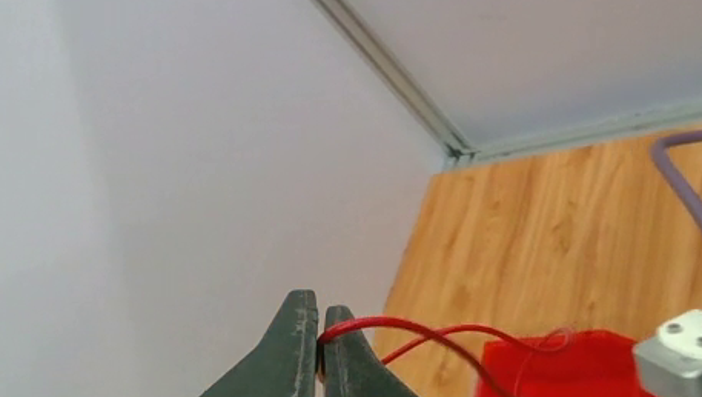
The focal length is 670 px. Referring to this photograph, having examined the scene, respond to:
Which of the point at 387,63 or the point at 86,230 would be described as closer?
the point at 86,230

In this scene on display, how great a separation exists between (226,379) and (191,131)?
0.758 m

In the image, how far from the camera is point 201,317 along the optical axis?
0.799 m

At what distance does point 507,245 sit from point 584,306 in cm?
16.6

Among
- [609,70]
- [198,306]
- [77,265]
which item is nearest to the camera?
[77,265]

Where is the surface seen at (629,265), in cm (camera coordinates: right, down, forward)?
(32.9, 8.0, 79.5)

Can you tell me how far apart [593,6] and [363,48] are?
34.1 cm

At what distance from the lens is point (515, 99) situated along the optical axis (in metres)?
1.056

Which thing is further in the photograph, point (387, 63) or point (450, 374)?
point (387, 63)

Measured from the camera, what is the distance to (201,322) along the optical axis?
2.618 feet

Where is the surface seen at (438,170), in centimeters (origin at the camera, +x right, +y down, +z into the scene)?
(15.0, -4.8, 116.4)

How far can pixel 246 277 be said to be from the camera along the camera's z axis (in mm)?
853

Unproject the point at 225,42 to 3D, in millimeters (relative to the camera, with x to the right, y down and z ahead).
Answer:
(-166, -204, 874)

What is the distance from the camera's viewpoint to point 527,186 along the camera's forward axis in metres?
0.988

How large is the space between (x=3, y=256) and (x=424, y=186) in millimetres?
681

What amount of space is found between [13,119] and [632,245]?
71.4cm

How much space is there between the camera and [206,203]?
2.701ft

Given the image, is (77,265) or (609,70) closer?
(77,265)

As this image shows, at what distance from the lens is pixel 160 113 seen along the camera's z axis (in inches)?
31.23

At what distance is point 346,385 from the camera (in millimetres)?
93

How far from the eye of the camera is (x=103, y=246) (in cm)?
72.2

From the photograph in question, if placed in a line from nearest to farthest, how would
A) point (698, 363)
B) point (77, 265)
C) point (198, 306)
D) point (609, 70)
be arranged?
point (698, 363), point (77, 265), point (198, 306), point (609, 70)

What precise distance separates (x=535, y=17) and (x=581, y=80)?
0.127 meters
